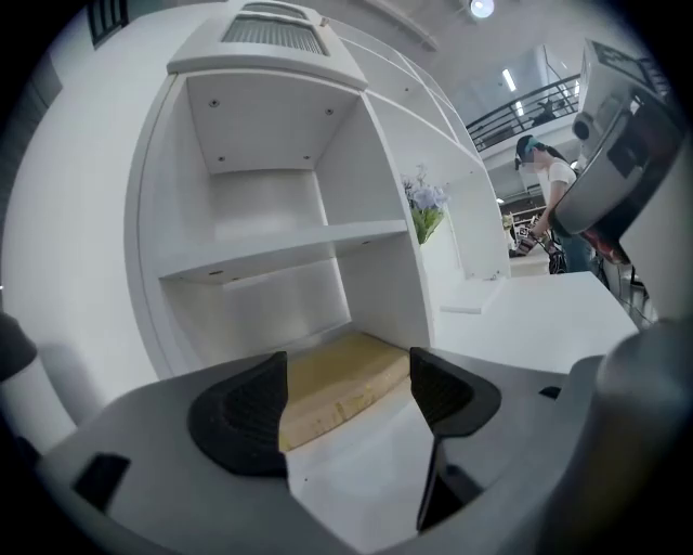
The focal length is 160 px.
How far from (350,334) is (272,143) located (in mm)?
440

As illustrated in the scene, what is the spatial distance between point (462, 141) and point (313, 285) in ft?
2.985

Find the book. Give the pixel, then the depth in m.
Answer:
(337, 382), 0.211 m

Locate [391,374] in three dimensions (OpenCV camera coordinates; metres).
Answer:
(0.064, 0.148, 0.216)

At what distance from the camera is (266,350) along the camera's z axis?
0.320 metres

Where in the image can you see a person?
(552, 201)

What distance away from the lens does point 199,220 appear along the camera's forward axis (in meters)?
0.189

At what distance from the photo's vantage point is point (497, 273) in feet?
1.995

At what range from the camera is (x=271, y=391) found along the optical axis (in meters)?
0.062

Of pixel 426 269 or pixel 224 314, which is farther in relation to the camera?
pixel 426 269

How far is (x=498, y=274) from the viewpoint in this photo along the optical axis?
23.77 inches

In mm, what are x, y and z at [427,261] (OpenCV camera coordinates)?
(312, -51, 608)

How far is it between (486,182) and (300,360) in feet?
3.121

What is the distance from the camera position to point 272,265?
21.5 cm

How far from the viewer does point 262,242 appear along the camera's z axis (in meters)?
0.119

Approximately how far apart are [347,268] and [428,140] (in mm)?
416

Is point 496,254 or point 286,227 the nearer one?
point 286,227

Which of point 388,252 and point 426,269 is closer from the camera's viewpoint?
point 388,252

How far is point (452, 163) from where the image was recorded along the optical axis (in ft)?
1.569
